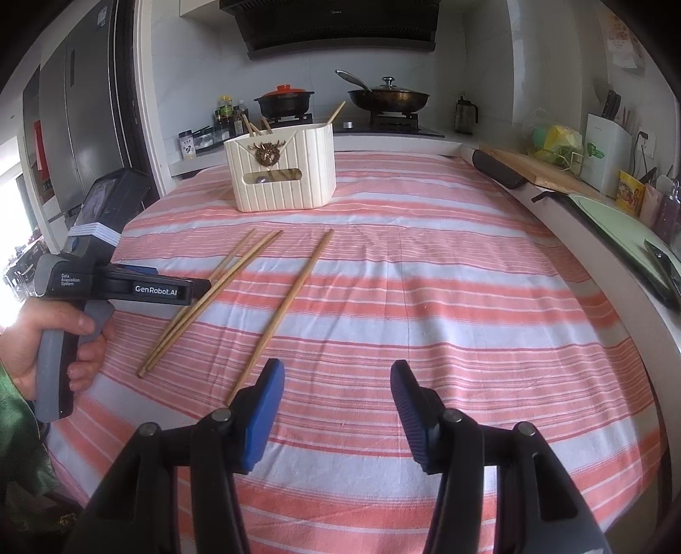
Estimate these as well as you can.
Which of the cutting board at <536, 170> and pixel <393, 330> is at the greater distance from the camera?
Answer: The cutting board at <536, 170>
Is the holder at <281, 170> nearer the camera than the black pot at <283, 100> is? (Y/N)
Answer: Y
Which is closer: pixel <422, 93>, pixel <519, 224>?
Answer: Pixel <519, 224>
Which has the larger distance to the camera, pixel <341, 98> or the pan at <387, 97>?
Answer: Pixel <341, 98>
